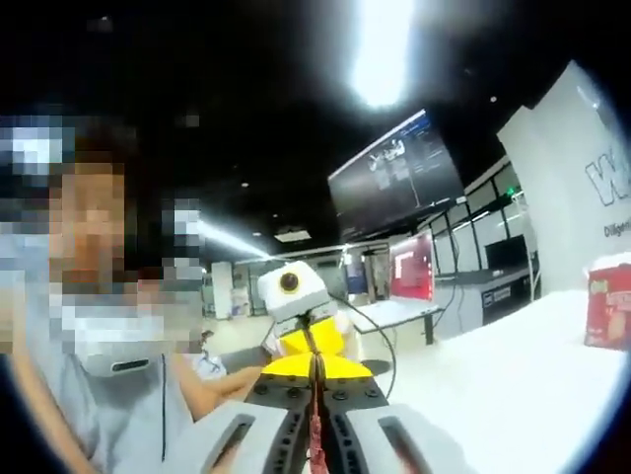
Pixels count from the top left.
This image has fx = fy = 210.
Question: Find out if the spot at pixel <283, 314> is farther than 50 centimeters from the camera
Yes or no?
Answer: no

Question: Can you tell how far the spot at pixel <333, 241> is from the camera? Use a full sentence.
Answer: The range from the camera to the spot at pixel <333, 241> is 529 centimeters.

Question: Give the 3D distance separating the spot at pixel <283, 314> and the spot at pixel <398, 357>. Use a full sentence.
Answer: distance from the spot at pixel <283, 314> to the spot at pixel <398, 357> is roughly 47 centimeters

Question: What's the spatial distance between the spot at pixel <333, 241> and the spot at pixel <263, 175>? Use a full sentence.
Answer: The real-world distance between the spot at pixel <333, 241> and the spot at pixel <263, 175> is approximately 286 centimeters.

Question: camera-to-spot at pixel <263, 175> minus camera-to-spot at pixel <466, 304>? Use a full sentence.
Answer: In this image, the spot at pixel <263, 175> is behind the spot at pixel <466, 304> by roughly 104 centimeters.

